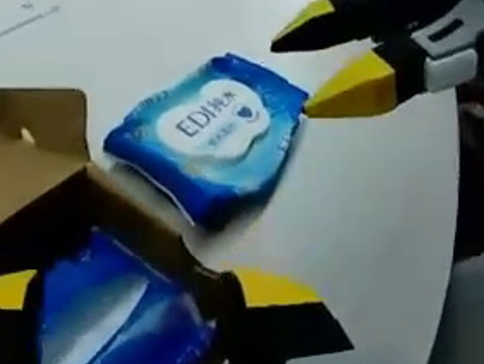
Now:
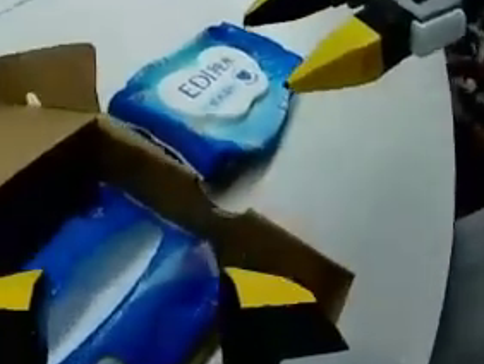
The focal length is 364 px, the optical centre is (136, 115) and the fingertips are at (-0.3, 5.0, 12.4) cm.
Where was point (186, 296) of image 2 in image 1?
[165, 347]
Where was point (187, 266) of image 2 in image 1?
[169, 318]
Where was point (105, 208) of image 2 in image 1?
[93, 253]
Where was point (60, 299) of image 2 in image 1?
[49, 336]
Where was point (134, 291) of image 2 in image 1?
[114, 340]
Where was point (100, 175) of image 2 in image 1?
[90, 222]
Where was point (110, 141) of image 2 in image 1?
[99, 190]
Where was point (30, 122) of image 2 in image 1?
[23, 159]
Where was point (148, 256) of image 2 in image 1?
[131, 305]
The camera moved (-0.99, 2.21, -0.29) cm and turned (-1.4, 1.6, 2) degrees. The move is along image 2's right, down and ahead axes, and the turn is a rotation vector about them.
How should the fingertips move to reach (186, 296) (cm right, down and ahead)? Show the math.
Match in image 1: (165, 347)
Lens distortion: too large to triangulate
Depth by eye ≈ 16.0 cm
Right of the camera ≈ 2.4 cm
Down from the camera ≈ 8.8 cm
From the fingertips = (right, down, depth) - fingertips = (2.4, 8.8, 16.0) - (-0.3, 5.0, 12.4) = (2.7, 3.8, 3.6) cm
Would closing now pinch that exact spot? no
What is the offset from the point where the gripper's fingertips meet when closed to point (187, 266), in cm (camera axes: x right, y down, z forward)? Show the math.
Match in image 1: (169, 318)
Lens distortion: too large to triangulate
Depth by eye ≈ 16.7 cm
Right of the camera ≈ 2.5 cm
Down from the camera ≈ 7.5 cm
From the fingertips = (right, down, depth) - fingertips = (2.5, 7.5, 16.7) - (-0.3, 5.0, 12.4) = (2.8, 2.5, 4.3) cm
Would closing now pinch that exact spot? no
